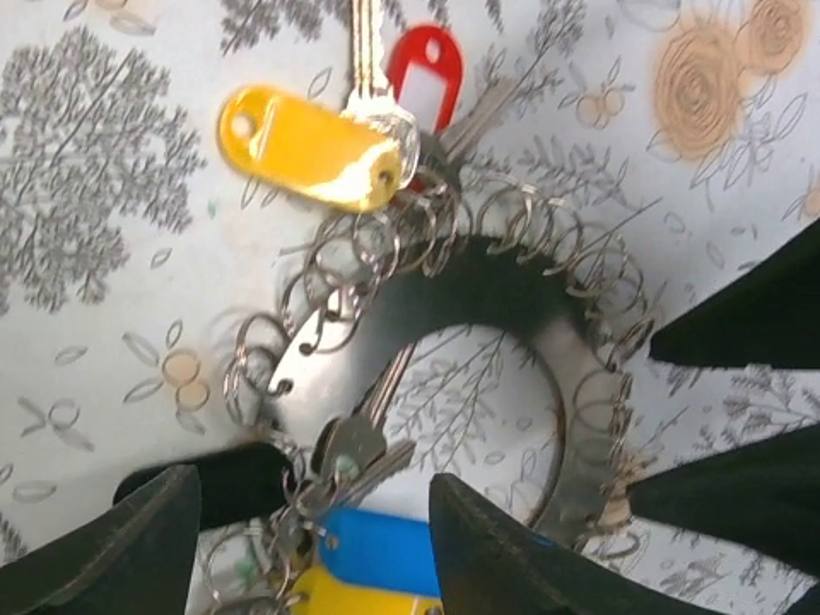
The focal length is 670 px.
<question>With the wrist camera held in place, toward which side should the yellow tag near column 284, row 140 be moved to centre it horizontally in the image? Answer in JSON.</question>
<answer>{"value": "right"}</answer>
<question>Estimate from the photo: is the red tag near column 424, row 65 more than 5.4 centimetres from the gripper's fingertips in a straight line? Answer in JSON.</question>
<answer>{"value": true}</answer>
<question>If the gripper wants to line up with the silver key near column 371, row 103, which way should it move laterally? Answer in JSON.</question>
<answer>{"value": "right"}</answer>
